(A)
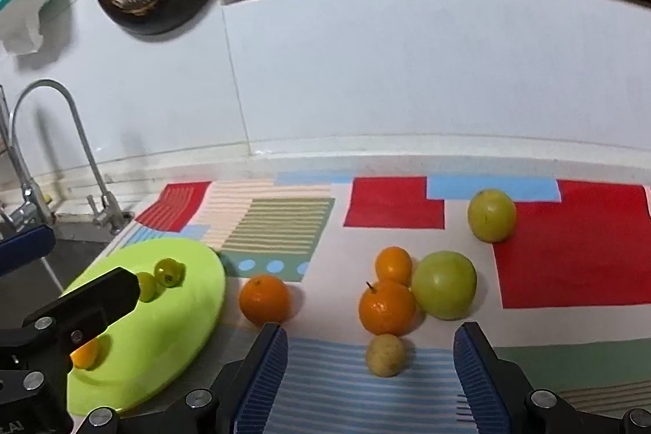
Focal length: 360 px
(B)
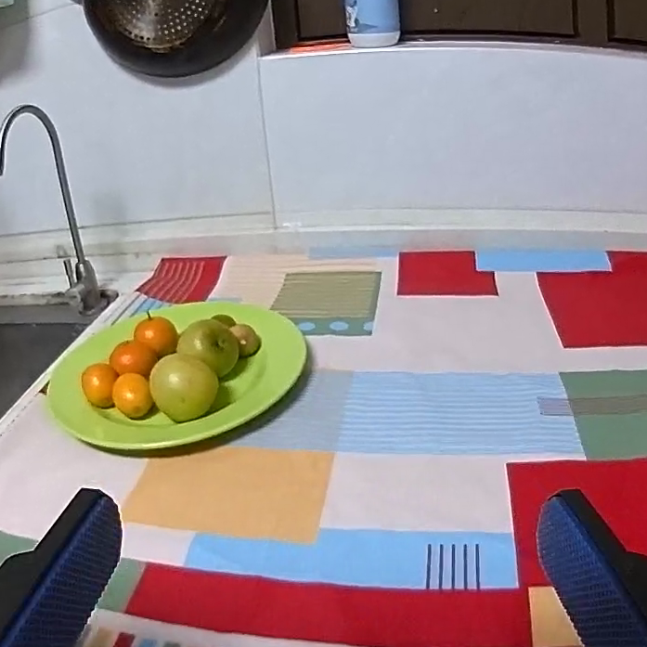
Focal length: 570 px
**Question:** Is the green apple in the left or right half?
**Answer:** Left

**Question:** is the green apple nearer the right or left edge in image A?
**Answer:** Right

